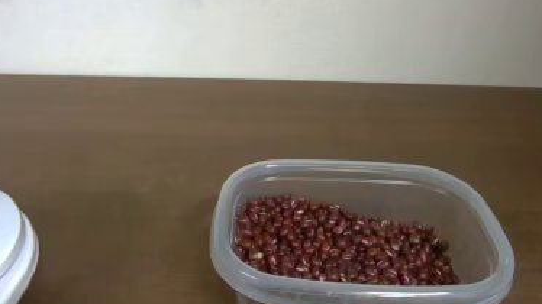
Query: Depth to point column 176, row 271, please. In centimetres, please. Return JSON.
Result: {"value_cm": 33}
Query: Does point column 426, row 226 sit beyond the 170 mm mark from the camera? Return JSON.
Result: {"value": true}
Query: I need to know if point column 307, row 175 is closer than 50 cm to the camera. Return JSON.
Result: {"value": true}
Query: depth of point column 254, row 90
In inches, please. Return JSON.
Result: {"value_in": 24}
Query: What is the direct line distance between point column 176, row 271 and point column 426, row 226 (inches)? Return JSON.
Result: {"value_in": 7}
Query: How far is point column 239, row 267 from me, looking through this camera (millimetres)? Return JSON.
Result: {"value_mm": 234}
